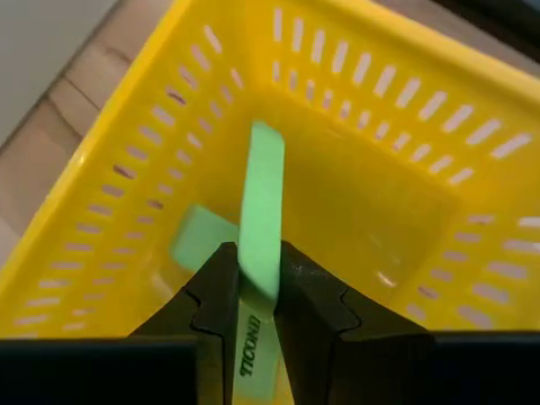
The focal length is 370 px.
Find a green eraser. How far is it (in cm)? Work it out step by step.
Location: (261, 214)
Endpoints: (241, 219), (280, 221)
Span in pixels = √((280 − 241)² + (221 − 219)²) = 39 px
Actual span ≈ 1.1 cm
Distance = focal length × actual span / span in pixels = 370 × 1.1 / 39 = 10.4 cm
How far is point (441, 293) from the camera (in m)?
0.108
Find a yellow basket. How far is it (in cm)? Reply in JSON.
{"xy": [435, 207], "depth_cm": 12.5}
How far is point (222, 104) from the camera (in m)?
0.133
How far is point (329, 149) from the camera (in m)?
0.135
